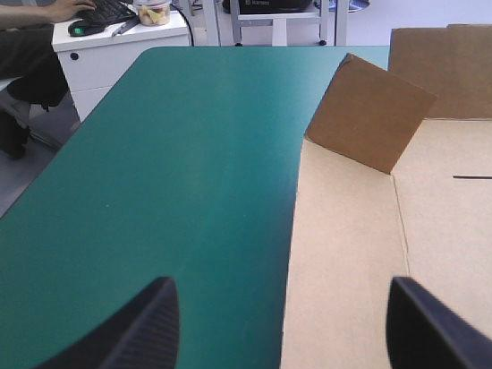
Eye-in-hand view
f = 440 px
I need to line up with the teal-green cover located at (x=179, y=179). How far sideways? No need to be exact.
For the teal-green cover located at (x=179, y=179): 4 inches left.
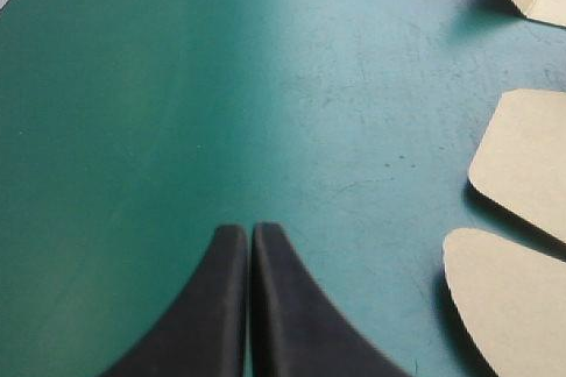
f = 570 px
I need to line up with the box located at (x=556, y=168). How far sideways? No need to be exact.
For the box located at (x=556, y=168): 8 inches right.
